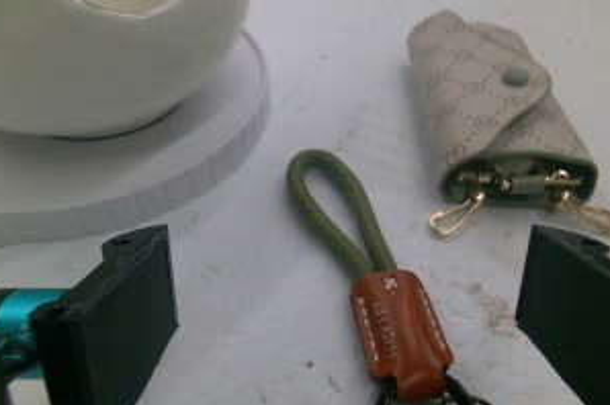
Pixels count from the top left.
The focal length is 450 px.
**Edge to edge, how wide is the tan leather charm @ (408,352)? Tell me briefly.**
That'd be about 2.3cm.

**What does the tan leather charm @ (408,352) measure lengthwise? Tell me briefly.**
It's about 3.9cm long.

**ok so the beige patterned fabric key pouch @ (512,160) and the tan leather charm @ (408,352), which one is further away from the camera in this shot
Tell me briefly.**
The beige patterned fabric key pouch is further.

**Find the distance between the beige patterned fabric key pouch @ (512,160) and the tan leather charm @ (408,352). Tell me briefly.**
About 9.3cm apart.

